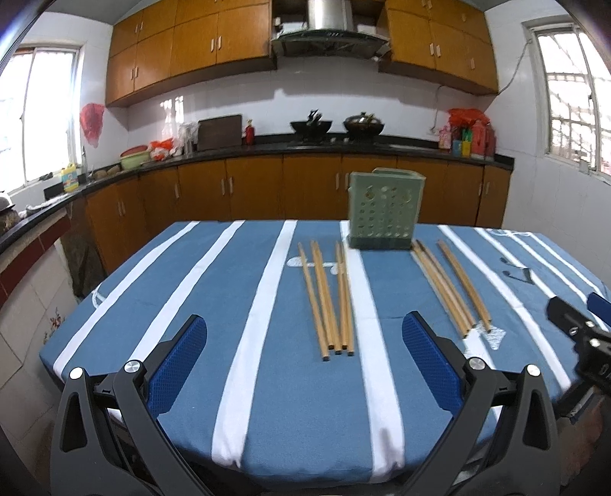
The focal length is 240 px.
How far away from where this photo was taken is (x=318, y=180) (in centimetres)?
148.2

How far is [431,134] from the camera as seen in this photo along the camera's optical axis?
1793 millimetres

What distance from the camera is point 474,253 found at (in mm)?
411

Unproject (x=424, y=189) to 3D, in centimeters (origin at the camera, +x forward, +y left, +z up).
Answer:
(148.8, -85.4, 41.7)

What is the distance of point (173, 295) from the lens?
0.308 m

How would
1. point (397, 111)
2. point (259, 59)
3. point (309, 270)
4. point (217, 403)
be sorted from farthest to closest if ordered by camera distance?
point (397, 111)
point (259, 59)
point (309, 270)
point (217, 403)

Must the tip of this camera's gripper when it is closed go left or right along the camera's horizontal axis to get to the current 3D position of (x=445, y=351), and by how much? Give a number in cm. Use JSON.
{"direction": "right", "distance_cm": 5.3}

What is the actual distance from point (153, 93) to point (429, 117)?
260.1 centimetres

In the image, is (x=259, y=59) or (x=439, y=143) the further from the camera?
(x=439, y=143)

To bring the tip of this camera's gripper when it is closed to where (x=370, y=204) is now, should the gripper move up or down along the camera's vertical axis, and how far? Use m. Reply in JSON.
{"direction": "up", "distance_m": 0.110}

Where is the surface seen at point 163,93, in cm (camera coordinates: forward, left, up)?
(161.5, 136.7, 149.5)

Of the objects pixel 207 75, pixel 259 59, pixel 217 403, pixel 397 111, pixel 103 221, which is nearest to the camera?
pixel 217 403

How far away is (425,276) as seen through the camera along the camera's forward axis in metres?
0.346

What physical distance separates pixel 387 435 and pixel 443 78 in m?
2.325

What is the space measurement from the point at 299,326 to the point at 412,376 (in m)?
0.140

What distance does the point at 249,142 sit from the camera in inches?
71.24

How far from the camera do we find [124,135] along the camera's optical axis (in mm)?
1705

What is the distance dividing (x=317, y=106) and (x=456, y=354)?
2.076m

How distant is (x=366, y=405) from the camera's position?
0.554 feet

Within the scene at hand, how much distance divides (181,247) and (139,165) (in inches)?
70.03

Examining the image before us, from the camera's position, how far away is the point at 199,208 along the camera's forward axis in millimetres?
1557

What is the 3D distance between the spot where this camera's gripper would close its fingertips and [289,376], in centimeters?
11.4

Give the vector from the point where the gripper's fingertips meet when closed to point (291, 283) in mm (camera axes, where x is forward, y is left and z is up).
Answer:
(212, 19, -17)

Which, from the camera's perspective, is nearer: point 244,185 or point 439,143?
point 244,185

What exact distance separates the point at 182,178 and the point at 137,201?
0.433 m

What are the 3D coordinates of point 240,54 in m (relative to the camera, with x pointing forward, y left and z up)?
(1.231, 0.465, 1.400)

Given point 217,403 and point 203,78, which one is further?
point 203,78
